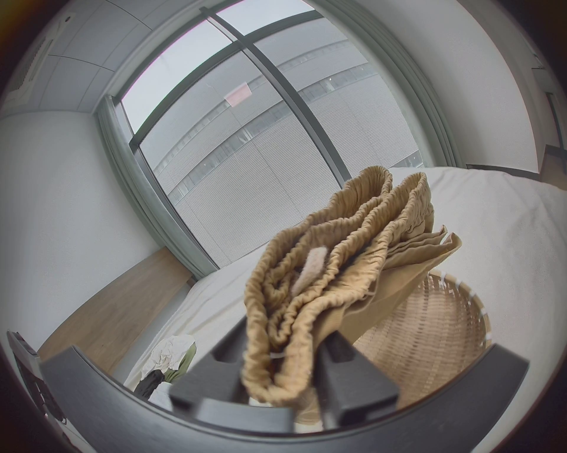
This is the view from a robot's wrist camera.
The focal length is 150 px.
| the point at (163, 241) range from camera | 120 cm. |
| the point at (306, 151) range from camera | 109 cm. |
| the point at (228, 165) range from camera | 115 cm. |
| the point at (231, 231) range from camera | 130 cm. |
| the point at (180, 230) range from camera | 121 cm. |
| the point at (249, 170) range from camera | 115 cm. |
